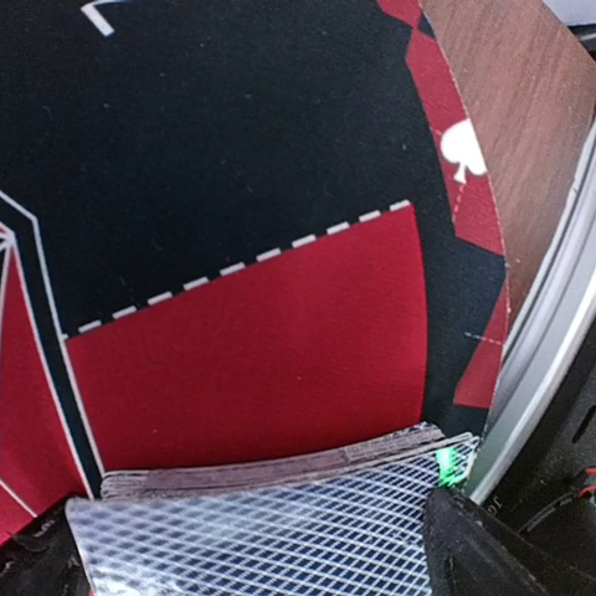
Before grasping the grey cross-hatched playing card seen at [325, 522], does the gripper need to go left? Yes or no? no
